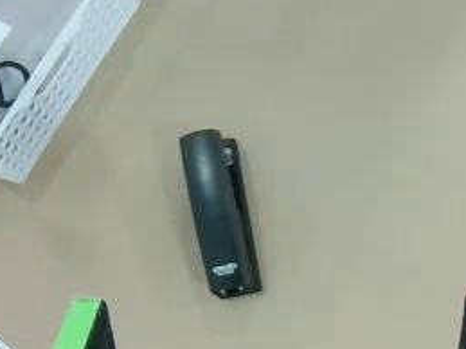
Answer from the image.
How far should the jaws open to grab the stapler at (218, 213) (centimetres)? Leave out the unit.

3.9

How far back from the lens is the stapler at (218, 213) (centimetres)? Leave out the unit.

43.9

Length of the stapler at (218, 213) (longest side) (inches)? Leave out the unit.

4.5

